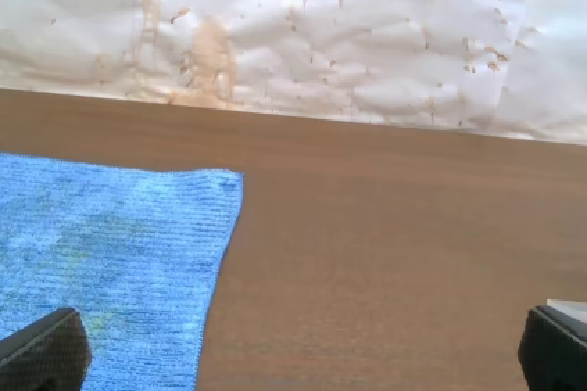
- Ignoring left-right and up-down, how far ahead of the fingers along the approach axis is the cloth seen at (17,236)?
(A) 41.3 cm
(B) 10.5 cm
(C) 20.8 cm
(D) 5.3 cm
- (C)
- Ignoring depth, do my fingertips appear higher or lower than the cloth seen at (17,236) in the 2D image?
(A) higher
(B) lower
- (B)
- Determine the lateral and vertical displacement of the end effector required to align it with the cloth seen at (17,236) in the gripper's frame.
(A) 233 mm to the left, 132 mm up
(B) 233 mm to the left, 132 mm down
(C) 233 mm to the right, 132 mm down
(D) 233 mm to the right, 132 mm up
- (B)
